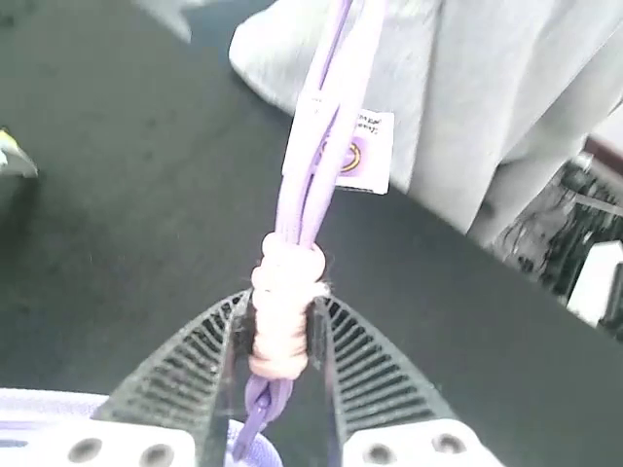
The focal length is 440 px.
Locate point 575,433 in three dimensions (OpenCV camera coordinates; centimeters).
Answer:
(20.1, 15.2, 32.8)

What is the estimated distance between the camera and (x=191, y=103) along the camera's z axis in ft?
1.35

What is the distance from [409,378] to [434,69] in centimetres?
28.0

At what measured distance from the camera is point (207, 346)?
104 millimetres

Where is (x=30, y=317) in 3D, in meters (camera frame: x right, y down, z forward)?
(-0.190, 0.061, 0.305)

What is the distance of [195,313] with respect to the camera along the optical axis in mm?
323

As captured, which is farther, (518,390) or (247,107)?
(247,107)

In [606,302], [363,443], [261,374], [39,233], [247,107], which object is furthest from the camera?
[606,302]

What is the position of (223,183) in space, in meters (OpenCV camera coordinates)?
(-0.071, -0.039, 0.378)

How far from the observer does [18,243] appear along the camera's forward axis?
1.074ft

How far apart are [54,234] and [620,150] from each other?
1.32m

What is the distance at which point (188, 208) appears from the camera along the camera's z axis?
36.2cm

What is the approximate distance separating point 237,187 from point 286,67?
0.11 meters

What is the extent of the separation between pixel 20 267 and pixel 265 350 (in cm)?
27.5

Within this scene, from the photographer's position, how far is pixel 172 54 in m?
0.43

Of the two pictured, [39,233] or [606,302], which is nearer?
[39,233]

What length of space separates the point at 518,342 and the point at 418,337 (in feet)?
0.28

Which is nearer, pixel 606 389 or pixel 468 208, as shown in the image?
pixel 606 389

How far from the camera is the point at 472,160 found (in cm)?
39.1

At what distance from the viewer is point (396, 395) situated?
0.09 metres

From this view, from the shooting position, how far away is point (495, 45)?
0.994 feet

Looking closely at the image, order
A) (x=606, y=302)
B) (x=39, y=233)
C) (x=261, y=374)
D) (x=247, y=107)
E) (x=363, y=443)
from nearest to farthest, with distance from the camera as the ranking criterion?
(x=363, y=443), (x=261, y=374), (x=39, y=233), (x=247, y=107), (x=606, y=302)

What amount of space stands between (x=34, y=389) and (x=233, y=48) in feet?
0.99
